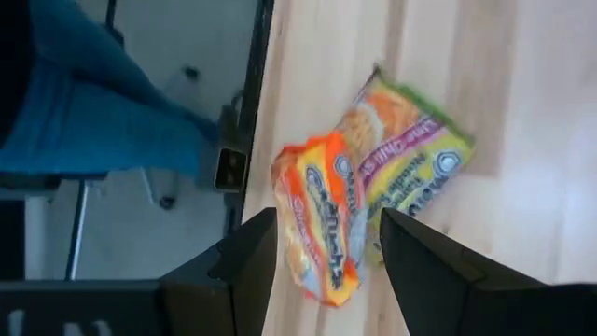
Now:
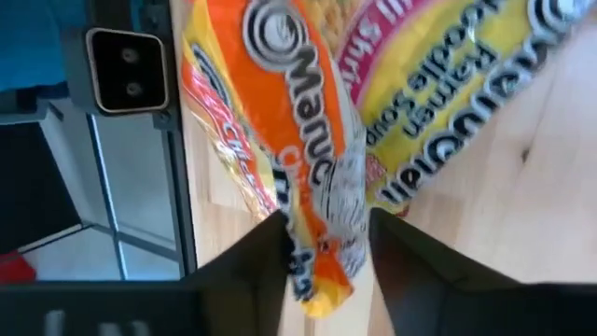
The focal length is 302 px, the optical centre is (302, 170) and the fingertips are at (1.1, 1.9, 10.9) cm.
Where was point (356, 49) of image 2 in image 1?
[363, 173]
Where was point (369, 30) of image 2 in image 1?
[369, 166]
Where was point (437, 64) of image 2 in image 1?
[398, 183]
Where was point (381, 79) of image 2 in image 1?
[374, 188]
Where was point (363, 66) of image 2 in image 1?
[366, 180]
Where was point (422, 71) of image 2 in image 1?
[392, 186]
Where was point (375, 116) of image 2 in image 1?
[371, 204]
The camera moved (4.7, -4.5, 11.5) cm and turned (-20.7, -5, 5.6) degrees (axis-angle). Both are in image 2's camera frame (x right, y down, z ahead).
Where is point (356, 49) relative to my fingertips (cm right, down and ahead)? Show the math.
Same point in image 1: (363, 173)
Lens distortion: small
With the camera's turn undone = (363, 173) rotated by (20.7, 5, -5.6) degrees = (391, 50)
Disparity in x = 391 − 356 = 35 px
Pixels from centre = 391 − 302 = 89 px
Depth = (focal length × move right − pixels from centre × move ahead) / disparity = (302 × 4.7 − 89 × 11.5) / 35 = (1419.4 − 1023.5) / 35 = 395.9 / 35 = 11.3 cm
Right of the camera = (x − centre x) × depth / focal length = (356 − 302) × 11.3 / 302 = 2.0 cm
Down from the camera = (y − centre y) × depth / focal length = (49 − 170) × 11.3 / 302 = -4.5 cm
From the fingertips = (right, down, depth) − fingertips = (2.0, -4.5, 11.3) − (1.1, 1.9, 10.9) = (0.9, -6.4, 0.4) cm
Between the fingers? no
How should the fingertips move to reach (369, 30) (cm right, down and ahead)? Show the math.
Same point in image 1: (369, 166)
Lens distortion: small
With the camera's turn undone = (369, 166) rotated by (20.7, 5, -5.6) degrees = (398, 41)
Disparity in x = 398 − 369 = 29 px
Pixels from centre = 398 − 302 = 96 px
Depth = (focal length × move right − pixels from centre × move ahead) / disparity = (302 × 4.7 − 96 × 11.5) / 29 = (1419.4 − 1104) / 29 = 315.4 / 29 = 10.9 cm
Right of the camera = (x − centre x) × depth / focal length = (369 − 302) × 10.9 / 302 = 2.4 cm
Down from the camera = (y − centre y) × depth / focal length = (30 − 170) × 10.9 / 302 = -5.1 cm
From the fingertips = (right, down, depth) − fingertips = (2.4, -5.1, 10.9) − (1.1, 1.9, 10.9) = (1.3, -7.0, 0.0) cm
Between the fingers? no
